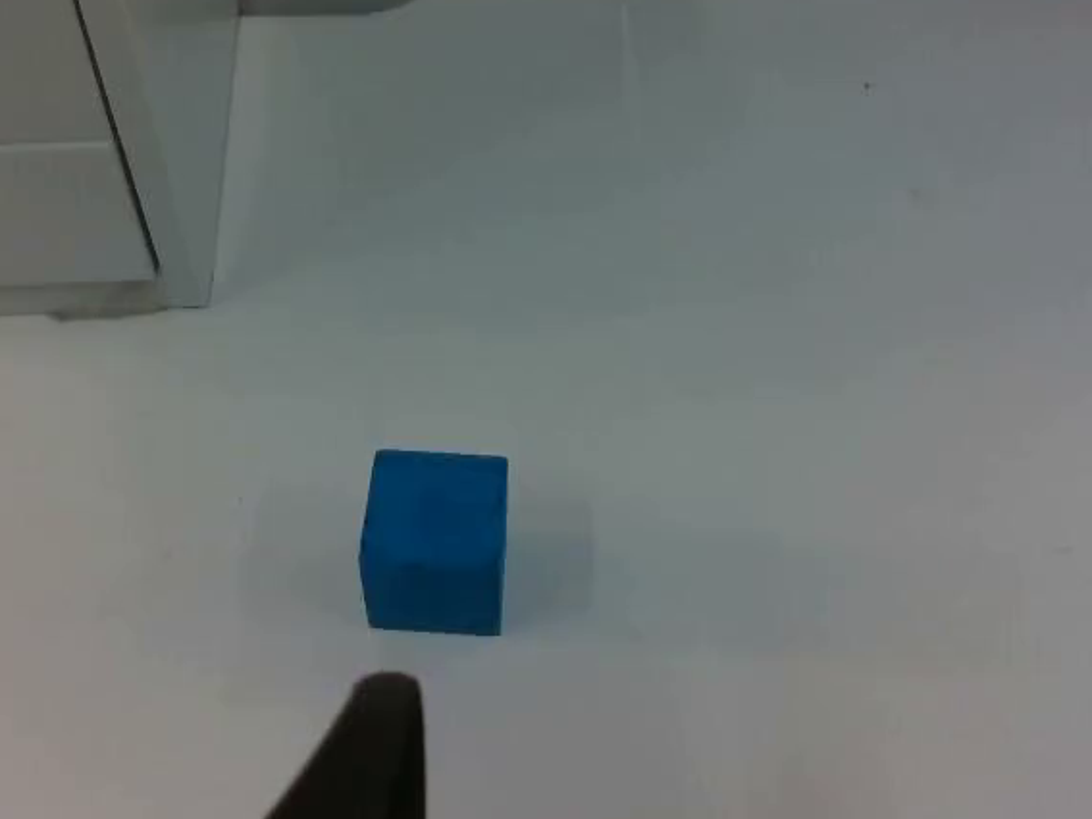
Input: Which side of centre, right or left, is the only one the drawer @ (33, 212) is present in?
Output: left
Input: If the camera rolled a full turn around its lens axis, which side of the image would the drawer @ (33, 212) be on, left or right?
Output: left
